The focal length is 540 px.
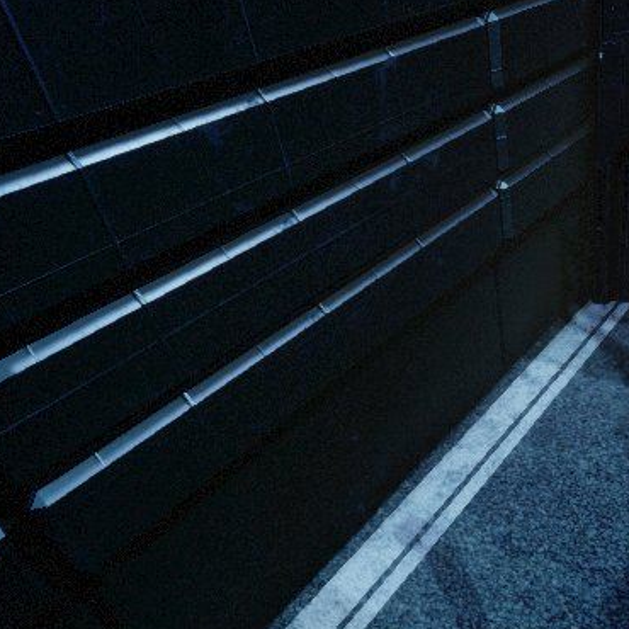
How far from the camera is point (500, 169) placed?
22.0ft

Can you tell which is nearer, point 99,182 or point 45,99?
point 45,99

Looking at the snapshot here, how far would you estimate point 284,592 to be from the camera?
5.80 meters

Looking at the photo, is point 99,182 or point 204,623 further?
point 204,623

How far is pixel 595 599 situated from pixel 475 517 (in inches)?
60.4

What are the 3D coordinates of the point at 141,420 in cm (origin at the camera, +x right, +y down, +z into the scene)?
(-128, 81, 418)

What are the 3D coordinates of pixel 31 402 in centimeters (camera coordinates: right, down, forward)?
(-175, 56, 354)

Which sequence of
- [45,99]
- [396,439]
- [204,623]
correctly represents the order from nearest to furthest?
1. [45,99]
2. [204,623]
3. [396,439]

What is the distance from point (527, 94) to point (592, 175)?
299 cm

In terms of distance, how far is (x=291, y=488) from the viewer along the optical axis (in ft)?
18.2

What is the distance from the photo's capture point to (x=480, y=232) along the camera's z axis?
6.57 m

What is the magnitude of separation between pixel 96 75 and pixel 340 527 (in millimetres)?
5072

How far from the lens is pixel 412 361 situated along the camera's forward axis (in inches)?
257

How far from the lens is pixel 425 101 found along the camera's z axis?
5.43 metres

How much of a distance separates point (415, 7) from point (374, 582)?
230 inches

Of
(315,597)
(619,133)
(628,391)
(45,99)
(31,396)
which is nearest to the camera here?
(45,99)

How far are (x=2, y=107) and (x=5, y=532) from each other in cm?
257

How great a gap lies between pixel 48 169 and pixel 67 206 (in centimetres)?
23

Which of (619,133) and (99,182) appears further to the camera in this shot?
(619,133)

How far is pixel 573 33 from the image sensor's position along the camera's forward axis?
710 centimetres

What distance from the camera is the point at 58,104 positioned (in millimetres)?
3343

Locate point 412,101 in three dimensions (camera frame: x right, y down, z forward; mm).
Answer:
(966, -2043, 5303)

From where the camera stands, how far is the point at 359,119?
4.90 meters
